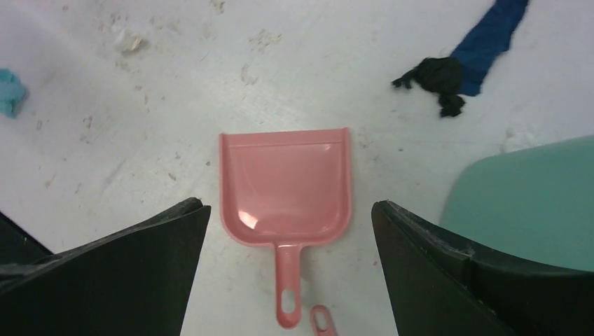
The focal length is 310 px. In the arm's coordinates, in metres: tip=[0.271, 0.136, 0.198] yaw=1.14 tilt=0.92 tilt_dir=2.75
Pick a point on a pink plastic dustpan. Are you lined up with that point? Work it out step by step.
Pink plastic dustpan: pixel (284, 186)
Spot straight below the gripper: (299, 192)
Error right in the picture ≈ -0.018 m
Error up in the picture ≈ 0.007 m
Picture right, in the arm's axes = (cos(yaw), sin(yaw)) = (cos(1.14), sin(1.14)) = (0.418, 0.909)
Picture up, in the arm's axes = (-sin(yaw), cos(yaw)) = (-0.909, 0.418)
Move = error right × picture right + error up × picture up = -0.018 × (0.418, 0.909) + 0.007 × (-0.909, 0.418) = (-0.014, -0.013) m
New position = tip + move = (0.271, 0.136) + (-0.014, -0.013) = (0.257, 0.123) m
Distance to move = √((-0.014)² + (-0.013)²) = 0.019 m
Lined up (within 0.02 m)? 0.019 < 0.02, so yes
